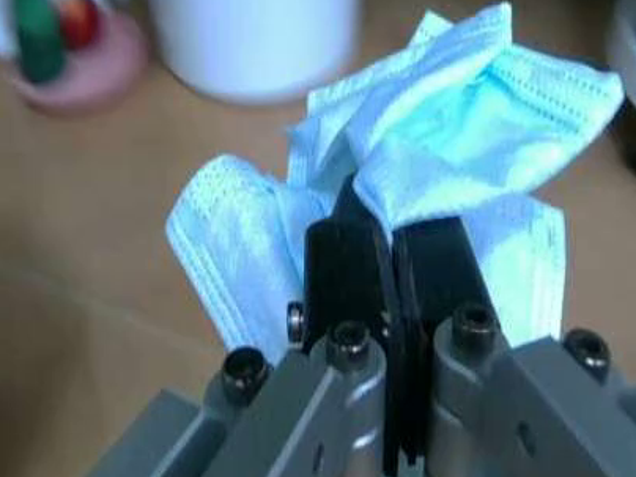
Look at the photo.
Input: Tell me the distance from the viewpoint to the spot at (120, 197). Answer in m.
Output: 0.701 m
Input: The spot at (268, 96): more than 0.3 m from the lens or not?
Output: yes
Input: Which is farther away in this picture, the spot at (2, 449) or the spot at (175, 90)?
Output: the spot at (175, 90)
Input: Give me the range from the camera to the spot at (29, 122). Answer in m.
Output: 0.799 m
